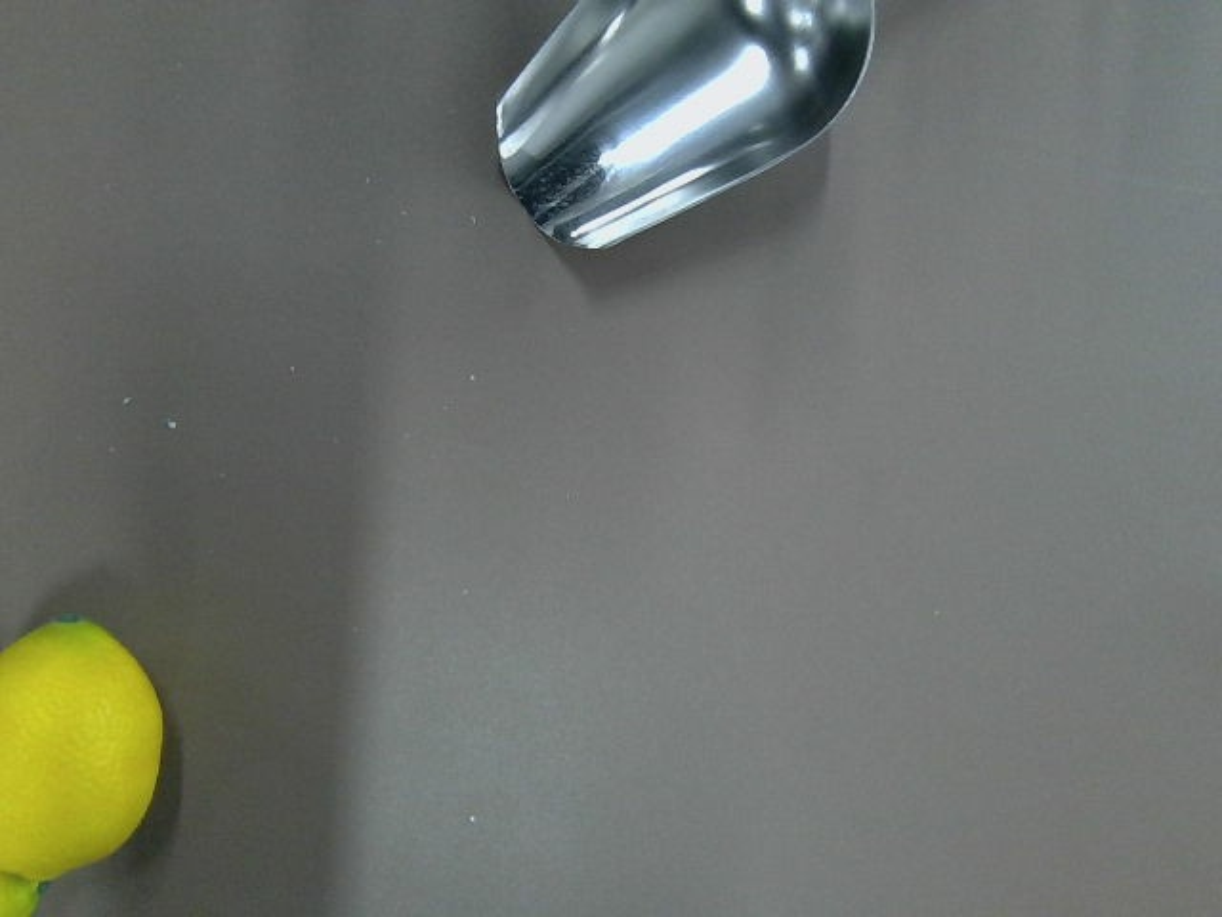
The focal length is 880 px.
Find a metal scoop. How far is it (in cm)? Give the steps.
Position in the image: (669, 113)
Endpoints: (497, 125), (829, 125)
Apparent size = 829 − 497 = 332 px
Physical size ≈ 12.5 cm
Distance from the camera = focal length × physical size / apparent size = 880 × 12.5 / 332 = 33.1 cm
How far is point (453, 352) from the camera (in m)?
0.35
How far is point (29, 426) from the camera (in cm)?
34.2
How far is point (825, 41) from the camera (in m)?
0.33
